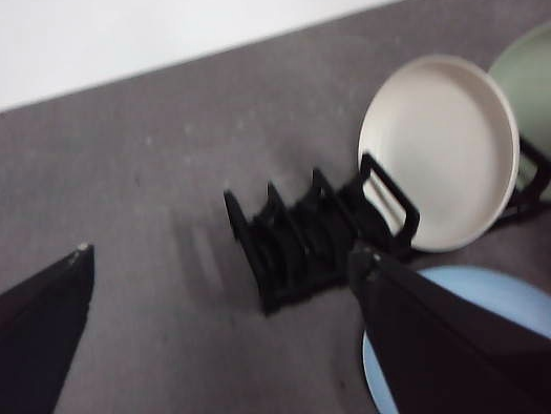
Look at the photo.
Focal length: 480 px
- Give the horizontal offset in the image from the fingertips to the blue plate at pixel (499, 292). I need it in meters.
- 0.273 meters to the right.
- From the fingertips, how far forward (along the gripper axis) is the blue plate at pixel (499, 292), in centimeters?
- Approximately 28.4 centimeters.
